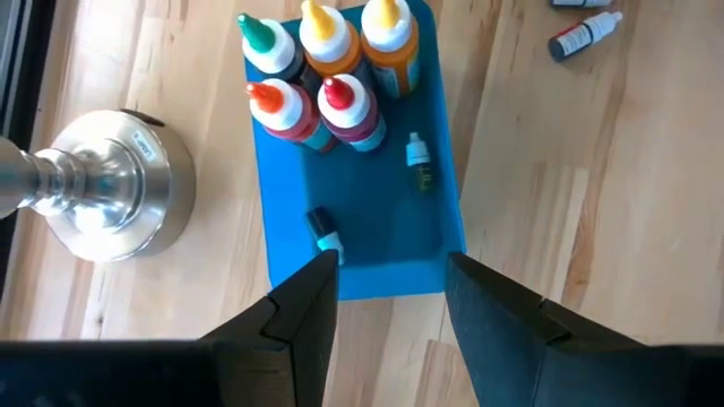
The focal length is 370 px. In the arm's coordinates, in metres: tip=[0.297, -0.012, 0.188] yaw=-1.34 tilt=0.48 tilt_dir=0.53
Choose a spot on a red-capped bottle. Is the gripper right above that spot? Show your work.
Red-capped bottle: at (353, 119)
Going straight down, the gripper lands at: (414, 256)
Error right in the image ~ -0.031 m
Error up in the image ~ 0.079 m
Image right, in the arm's axes = (cos(yaw), sin(yaw)) = (cos(-1.34), sin(-1.34)) = (0.229, -0.973)
Image up, in the arm's axes = (-sin(yaw), cos(yaw)) = (0.973, 0.229)
Move = error right * image right + error up * image up = -0.031 * (0.229, -0.973) + 0.079 * (0.973, 0.229) = (0.070, 0.048) m
New position = tip + move = (0.297, -0.012) + (0.070, 0.048) = (0.367, 0.036) m
Length of the move = sqrt(0.070**2 + 0.048**2) = 0.085 m
Lined up (within 0.02 m)? 0.085 >= 0.02, so no
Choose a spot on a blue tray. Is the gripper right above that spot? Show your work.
Blue tray: at (380, 239)
Going straight down, the gripper lands at: (414, 256)
Error right in the image ~ -0.025 m
Error up in the image ~ 0.014 m
Image right, in the arm's axes = (cos(yaw), sin(yaw)) = (cos(-1.34), sin(-1.34)) = (0.229, -0.973)
Image up, in the arm's axes = (-sin(yaw), cos(yaw)) = (0.973, 0.229)
Move = error right * image right + error up * image up = -0.025 * (0.229, -0.973) + 0.014 * (0.973, 0.229) = (0.008, 0.028) m
New position = tip + move = (0.297, -0.012) + (0.008, 0.028) = (0.305, 0.016) m
Length of the move = sqrt(0.008**2 + 0.028**2) = 0.029 m
Lined up (within 0.02 m)? 0.029 >= 0.02, so no
